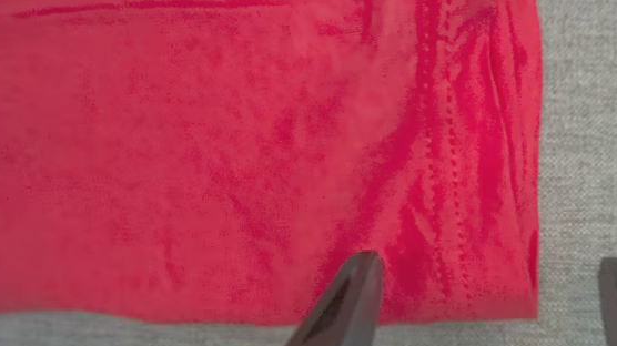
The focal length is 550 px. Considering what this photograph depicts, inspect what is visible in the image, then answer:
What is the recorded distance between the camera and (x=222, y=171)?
130 mm

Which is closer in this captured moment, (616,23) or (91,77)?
(616,23)

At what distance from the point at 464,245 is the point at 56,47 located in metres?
0.104

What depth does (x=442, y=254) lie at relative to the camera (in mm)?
109

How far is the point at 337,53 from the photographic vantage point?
0.124 metres

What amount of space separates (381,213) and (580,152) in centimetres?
4.7

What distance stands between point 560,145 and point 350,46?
0.171ft

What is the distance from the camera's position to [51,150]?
14.1 centimetres

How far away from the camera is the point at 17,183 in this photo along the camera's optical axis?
0.141 metres

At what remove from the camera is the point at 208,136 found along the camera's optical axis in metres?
0.132

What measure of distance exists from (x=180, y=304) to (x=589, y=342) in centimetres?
9.1

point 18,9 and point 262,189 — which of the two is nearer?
point 262,189

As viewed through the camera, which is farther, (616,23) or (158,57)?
(158,57)

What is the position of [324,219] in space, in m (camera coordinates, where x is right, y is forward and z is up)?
(0.004, 0.121, -0.010)

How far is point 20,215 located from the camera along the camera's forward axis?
0.460 feet

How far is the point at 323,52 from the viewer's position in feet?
0.413

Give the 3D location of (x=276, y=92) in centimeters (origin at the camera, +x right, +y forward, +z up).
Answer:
(-0.6, 12.9, 1.8)

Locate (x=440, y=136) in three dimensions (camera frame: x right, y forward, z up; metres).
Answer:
(0.027, 0.112, 0.008)

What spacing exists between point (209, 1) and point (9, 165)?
0.189ft

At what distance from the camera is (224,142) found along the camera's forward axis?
0.131 m

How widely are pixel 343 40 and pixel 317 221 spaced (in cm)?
4.0
